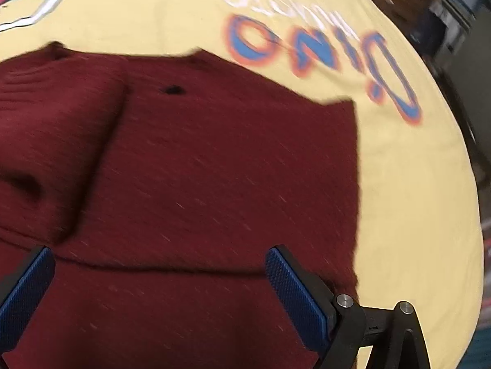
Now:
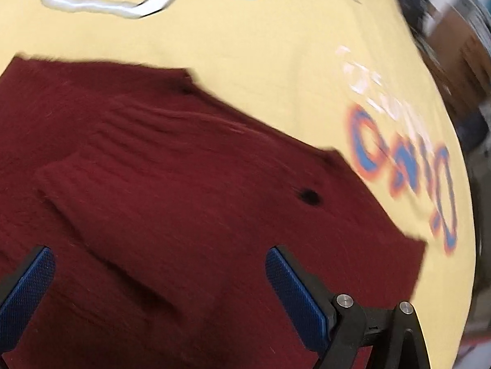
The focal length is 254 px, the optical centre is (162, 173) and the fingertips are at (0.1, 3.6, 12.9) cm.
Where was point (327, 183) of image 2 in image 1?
[196, 77]
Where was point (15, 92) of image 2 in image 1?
out of view
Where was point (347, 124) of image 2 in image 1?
[224, 32]
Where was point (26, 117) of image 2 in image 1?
out of view
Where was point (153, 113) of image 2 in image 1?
[32, 76]
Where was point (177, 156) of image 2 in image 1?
[46, 91]
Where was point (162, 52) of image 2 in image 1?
[47, 39]
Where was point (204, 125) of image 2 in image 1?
[62, 66]
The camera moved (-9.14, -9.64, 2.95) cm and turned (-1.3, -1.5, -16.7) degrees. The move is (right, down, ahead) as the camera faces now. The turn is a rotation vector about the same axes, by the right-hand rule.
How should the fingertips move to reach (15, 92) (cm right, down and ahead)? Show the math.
In image 1: out of view, so can't triangulate
Depth by eye: about 21.6 cm
Right of the camera: about -14.9 cm
Down from the camera: about -8.2 cm
From the fingertips = (right, down, depth) - fingertips = (-14.9, -8.2, 21.6) - (0.1, 3.6, 12.9) = (-15.0, -11.8, 8.7) cm
Would the fingertips close on that exact spot? no
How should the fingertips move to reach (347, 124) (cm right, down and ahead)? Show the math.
In image 1: (224, 32)
Lens distortion: too large to triangulate
Depth by eye: about 24.3 cm
Right of the camera: about 22.4 cm
Down from the camera: about -5.9 cm
From the fingertips = (right, down, depth) - fingertips = (22.4, -5.9, 24.3) - (0.1, 3.6, 12.9) = (22.3, -9.5, 11.4) cm
Would the fingertips close on that exact spot? no
